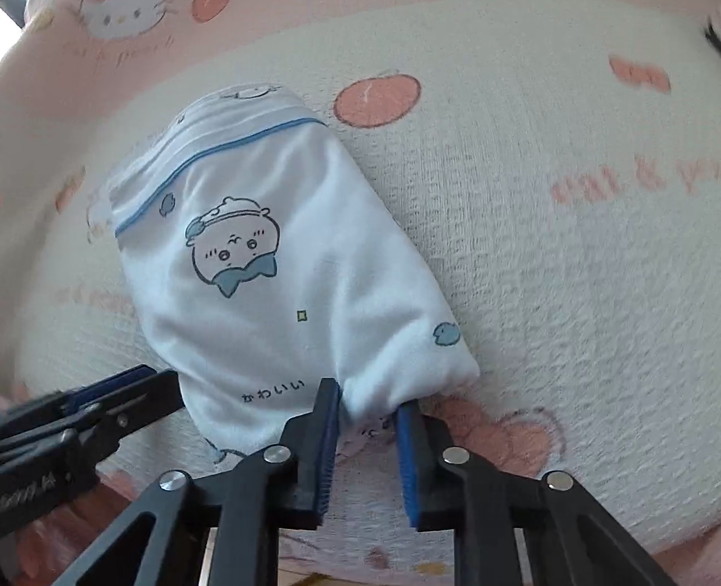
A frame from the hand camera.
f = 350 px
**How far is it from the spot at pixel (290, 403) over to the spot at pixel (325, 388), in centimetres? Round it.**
2 cm.

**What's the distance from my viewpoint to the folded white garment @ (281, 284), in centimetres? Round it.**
13 cm.

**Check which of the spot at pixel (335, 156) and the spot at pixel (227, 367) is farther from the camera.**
The spot at pixel (335, 156).

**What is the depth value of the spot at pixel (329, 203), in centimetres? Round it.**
13 cm.

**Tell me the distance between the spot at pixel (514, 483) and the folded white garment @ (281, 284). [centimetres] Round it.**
10 cm.

